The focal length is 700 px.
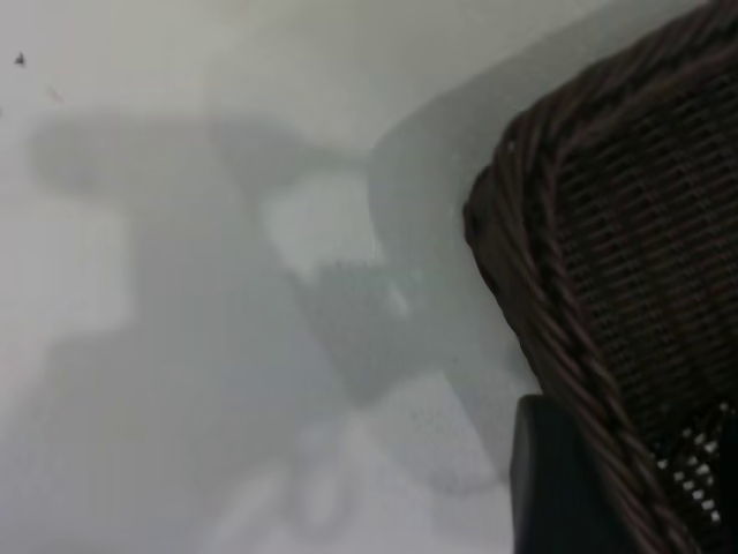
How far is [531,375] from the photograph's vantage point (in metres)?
0.30

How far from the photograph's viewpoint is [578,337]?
191mm

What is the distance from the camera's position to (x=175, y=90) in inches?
10.12

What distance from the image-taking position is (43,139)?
247mm

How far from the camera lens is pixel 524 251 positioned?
0.611ft

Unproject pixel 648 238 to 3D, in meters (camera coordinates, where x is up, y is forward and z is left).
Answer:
(0.020, 0.306, -0.117)

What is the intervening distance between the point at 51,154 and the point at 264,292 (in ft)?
0.29

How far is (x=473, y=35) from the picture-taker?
284mm

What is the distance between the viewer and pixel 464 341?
293mm

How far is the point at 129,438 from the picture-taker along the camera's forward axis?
262 millimetres

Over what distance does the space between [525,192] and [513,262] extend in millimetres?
19

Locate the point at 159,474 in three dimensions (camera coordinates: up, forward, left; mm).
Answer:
(-71, 266, 81)

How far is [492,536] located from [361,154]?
0.17 meters

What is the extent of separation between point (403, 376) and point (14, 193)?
0.16m

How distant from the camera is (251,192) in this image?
0.27 metres

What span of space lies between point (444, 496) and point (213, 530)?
94 millimetres

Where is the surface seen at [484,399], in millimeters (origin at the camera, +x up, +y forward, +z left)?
(-48, 298, -46)

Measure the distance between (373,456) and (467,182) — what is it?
118mm
